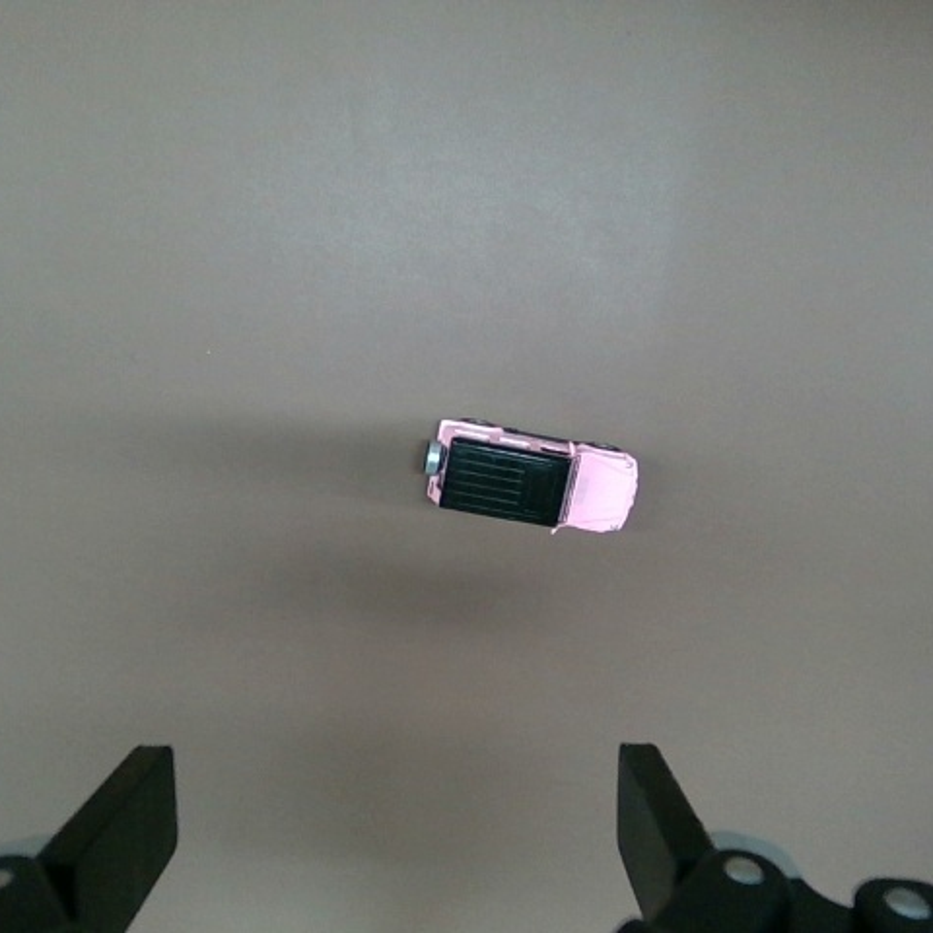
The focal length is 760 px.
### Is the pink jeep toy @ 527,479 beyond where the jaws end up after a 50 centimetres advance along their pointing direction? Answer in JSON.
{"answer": false}

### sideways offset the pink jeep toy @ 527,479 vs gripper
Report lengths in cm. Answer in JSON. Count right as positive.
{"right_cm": 6}

